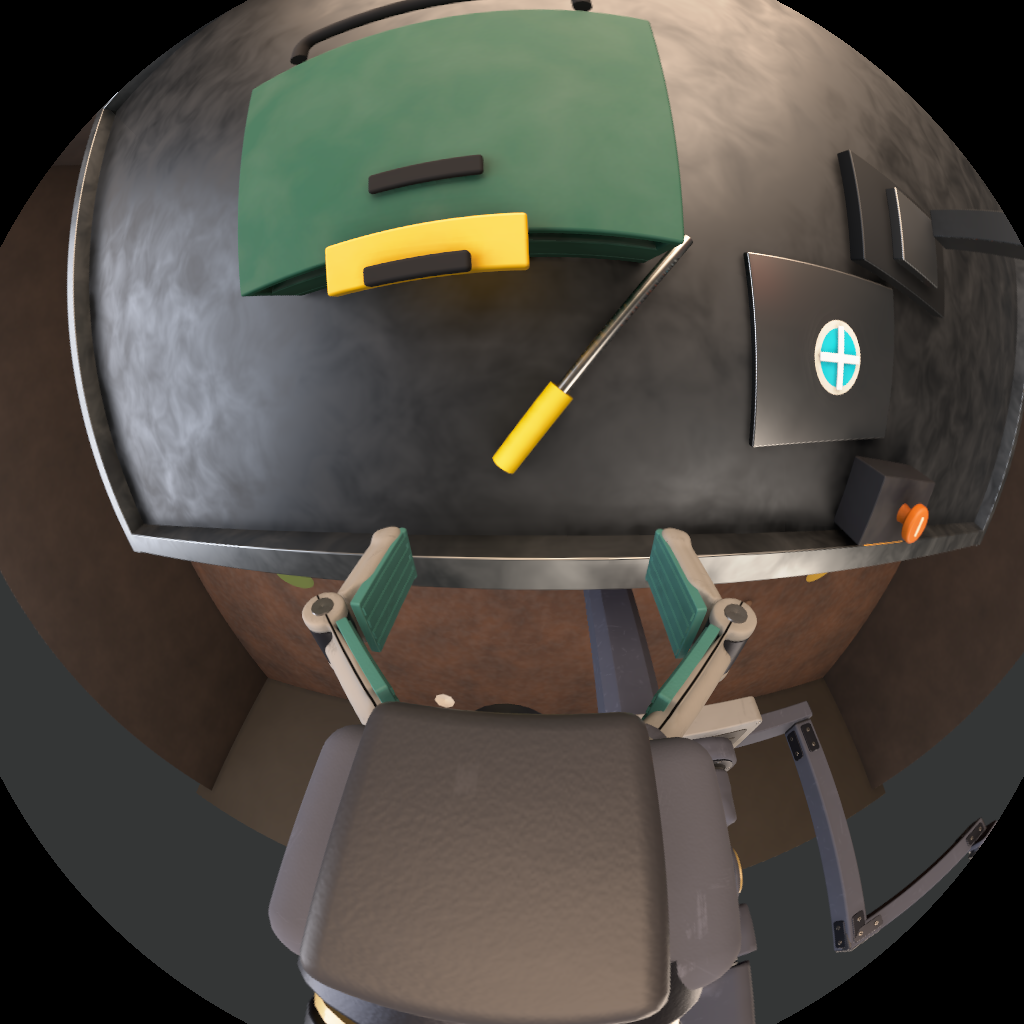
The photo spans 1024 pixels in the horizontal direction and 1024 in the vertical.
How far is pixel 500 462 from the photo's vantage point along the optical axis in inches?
9.72

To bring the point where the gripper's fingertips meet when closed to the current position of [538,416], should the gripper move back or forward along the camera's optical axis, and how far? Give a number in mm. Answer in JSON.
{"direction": "forward", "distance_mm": 94}

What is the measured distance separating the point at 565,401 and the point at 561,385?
0.46 inches

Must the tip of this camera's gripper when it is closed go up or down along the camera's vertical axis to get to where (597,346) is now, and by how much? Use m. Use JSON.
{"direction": "up", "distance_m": 0.126}

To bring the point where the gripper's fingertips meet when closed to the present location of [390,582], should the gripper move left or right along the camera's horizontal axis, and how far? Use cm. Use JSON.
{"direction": "left", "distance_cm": 5.0}

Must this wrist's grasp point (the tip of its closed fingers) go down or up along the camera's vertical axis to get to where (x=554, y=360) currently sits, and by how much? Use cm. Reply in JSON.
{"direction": "up", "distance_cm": 12.3}

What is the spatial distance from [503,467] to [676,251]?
20.1 centimetres

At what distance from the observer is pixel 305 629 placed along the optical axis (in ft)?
5.875

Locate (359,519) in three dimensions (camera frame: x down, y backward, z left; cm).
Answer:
(0.7, -30.6, 14.4)

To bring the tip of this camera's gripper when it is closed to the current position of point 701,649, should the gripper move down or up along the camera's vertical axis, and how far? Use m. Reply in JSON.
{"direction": "down", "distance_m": 0.019}

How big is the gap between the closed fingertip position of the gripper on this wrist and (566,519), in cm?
16.2

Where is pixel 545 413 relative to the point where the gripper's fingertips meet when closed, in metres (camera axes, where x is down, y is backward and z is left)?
(-0.083, -0.092, -0.015)

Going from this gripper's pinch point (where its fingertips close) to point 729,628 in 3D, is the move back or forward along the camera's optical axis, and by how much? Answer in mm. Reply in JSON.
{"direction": "back", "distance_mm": 57}

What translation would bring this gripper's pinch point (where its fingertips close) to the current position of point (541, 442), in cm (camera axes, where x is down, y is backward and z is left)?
(-6.9, -12.4, -1.5)

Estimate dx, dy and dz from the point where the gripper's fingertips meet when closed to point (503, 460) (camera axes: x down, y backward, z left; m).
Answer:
(-0.053, -0.111, 0.013)

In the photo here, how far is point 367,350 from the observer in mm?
228

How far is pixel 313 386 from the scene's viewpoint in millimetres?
243

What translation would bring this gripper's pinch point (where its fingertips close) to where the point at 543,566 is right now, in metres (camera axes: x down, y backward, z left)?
(0.028, -0.142, -0.018)

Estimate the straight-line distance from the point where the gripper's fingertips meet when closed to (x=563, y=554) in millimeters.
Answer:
147
